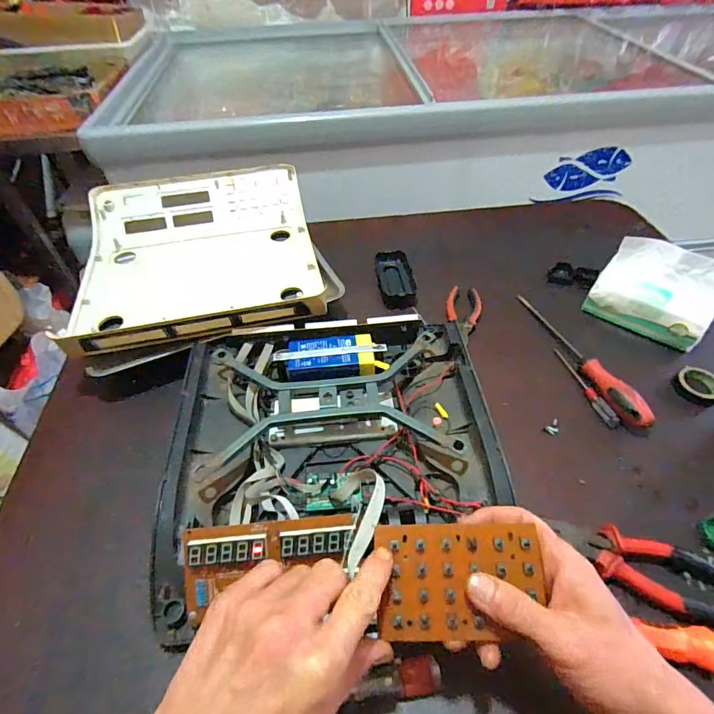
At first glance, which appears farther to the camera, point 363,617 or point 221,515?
point 221,515

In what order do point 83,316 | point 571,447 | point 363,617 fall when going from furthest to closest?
point 83,316
point 571,447
point 363,617

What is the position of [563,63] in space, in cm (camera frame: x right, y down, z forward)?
(89.2, -127.1, 186.1)

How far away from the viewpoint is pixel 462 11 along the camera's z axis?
5.869ft

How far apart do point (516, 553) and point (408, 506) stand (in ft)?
0.39

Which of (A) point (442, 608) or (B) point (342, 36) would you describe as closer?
(A) point (442, 608)

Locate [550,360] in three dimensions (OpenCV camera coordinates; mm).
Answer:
(253, 4, 562)

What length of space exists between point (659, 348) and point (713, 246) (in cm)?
145.8

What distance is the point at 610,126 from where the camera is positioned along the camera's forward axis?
57.43 inches

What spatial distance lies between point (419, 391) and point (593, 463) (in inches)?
8.12

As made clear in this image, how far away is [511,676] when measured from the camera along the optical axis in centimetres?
34.6

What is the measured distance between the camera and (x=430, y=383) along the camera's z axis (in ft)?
1.63

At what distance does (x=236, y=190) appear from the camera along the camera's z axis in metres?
0.74

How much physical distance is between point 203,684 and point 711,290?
2.168 feet

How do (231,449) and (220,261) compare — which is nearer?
(231,449)

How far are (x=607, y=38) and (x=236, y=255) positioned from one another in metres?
2.06

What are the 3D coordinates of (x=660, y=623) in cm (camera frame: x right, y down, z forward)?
(25.3, 22.3, 35.9)

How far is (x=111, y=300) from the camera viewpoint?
60.3 cm

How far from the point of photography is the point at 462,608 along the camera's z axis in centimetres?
28.3

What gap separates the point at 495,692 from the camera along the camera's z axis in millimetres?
341

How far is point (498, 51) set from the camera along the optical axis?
1.88 m

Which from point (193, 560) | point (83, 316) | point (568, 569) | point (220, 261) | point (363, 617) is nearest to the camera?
point (363, 617)

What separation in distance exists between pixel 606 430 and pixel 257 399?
0.40m
